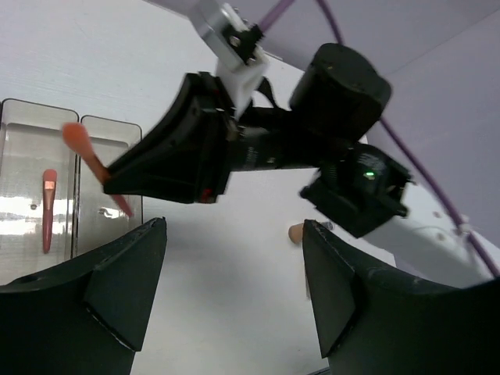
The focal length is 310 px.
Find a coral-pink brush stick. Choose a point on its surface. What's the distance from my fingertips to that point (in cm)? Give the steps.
Where the fingertips would meet: pixel (233, 225), depth ≈ 14.9 cm
Coral-pink brush stick: pixel (49, 177), depth ≈ 39.6 cm
Ahead = object depth − fingertip depth = 39.6 − 14.9 = 24.7 cm
Right of the fingertips ≈ -24.8 cm
Down from the fingertips ≈ -3.3 cm
Straight-line distance = √(ahead² + right² + down²) = √(24.7² + (-24.8)² + (-3.3)²) = 35.2 cm
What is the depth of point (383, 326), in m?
0.061
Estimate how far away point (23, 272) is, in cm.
35.6
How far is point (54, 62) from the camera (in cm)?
44.6
